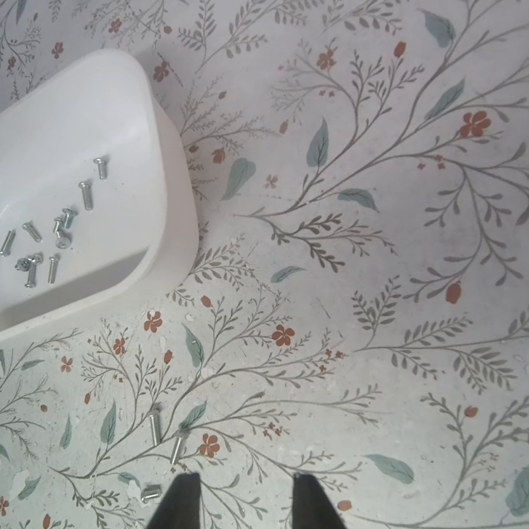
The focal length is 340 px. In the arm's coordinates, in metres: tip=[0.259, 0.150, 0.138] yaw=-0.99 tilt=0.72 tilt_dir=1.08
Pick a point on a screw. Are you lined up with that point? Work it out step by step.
Screw: at (11, 235)
Going straight down, the gripper lands at: (326, 419)
Error right in the picture ≈ -0.296 m
Error up in the picture ≈ 0.142 m
Picture right, in the arm's axes = (cos(yaw), sin(yaw)) = (cos(-0.99), sin(-0.99)) = (0.549, -0.836)
Picture up, in the arm's axes = (-sin(yaw), cos(yaw)) = (0.836, 0.549)
Move = error right * picture right + error up * picture up = -0.296 * (0.549, -0.836) + 0.142 * (0.836, 0.549) = (-0.044, 0.325) m
New position = tip + move = (0.259, 0.150) + (-0.044, 0.325) = (0.215, 0.475) m
Length of the move = sqrt((-0.044)^2 + 0.325^2) = 0.328 m
Lined up (within 0.02 m)? 0.328 >= 0.02, so no
